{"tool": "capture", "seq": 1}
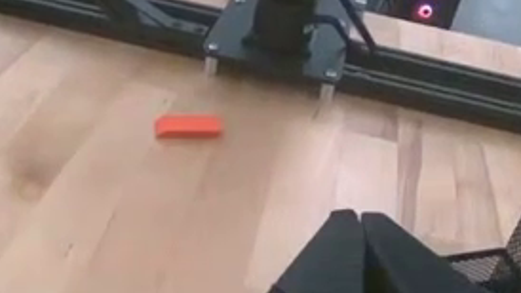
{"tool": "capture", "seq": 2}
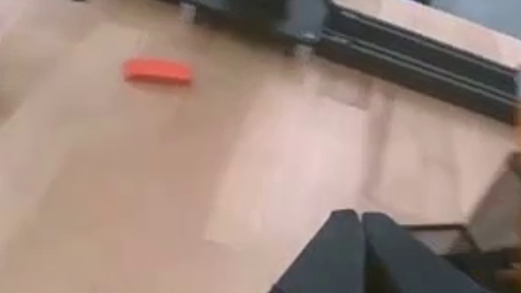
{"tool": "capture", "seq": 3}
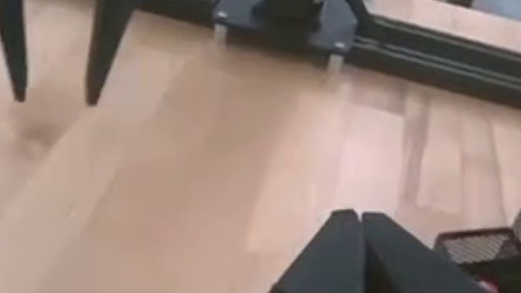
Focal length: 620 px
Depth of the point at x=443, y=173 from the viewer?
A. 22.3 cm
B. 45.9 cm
B.
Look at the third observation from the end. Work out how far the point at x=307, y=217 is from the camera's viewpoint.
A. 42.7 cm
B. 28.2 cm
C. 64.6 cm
A.
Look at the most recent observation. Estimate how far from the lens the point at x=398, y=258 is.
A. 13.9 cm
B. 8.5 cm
B.
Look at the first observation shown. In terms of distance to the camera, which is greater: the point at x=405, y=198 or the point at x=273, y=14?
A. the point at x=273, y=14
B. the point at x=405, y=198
A.
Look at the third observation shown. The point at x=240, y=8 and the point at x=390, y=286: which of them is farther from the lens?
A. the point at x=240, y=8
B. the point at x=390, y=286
A.
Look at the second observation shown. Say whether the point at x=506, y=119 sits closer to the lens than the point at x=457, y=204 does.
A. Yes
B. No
B.
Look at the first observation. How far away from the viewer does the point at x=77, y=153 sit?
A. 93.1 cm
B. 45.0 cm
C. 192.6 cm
B.
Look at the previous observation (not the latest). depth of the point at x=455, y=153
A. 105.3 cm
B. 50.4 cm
B.
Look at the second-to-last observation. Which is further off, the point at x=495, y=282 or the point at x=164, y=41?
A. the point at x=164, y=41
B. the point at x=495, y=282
A.
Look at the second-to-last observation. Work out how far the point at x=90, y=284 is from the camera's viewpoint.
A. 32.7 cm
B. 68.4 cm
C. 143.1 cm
A.
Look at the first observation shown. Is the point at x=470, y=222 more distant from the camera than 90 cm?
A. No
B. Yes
A.
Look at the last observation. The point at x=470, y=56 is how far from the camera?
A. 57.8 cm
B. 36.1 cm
A.
